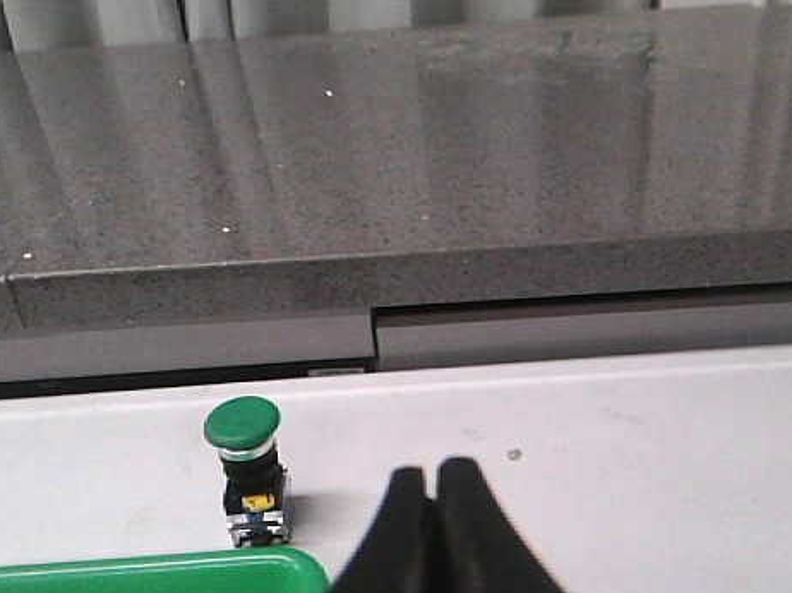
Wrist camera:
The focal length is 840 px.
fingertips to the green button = 13.1 in.
